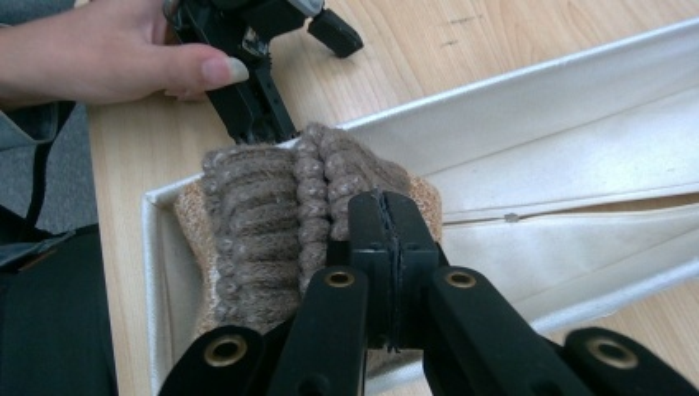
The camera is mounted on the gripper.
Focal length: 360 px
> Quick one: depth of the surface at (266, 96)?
around 21.3 cm
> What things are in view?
In view are a black gripper, knitted items, a white fabric box, a wooden table, a person's hand and another black device.
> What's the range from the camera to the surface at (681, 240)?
around 22.1 cm
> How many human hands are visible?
There is one human hand visible.
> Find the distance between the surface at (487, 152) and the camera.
around 24.8 cm
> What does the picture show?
A black gripper reaches over folded brown and tan knitted items in a long white fabric box on a wooden table, while a person's hand holds another black device beside it.
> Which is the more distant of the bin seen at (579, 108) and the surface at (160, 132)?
the surface at (160, 132)
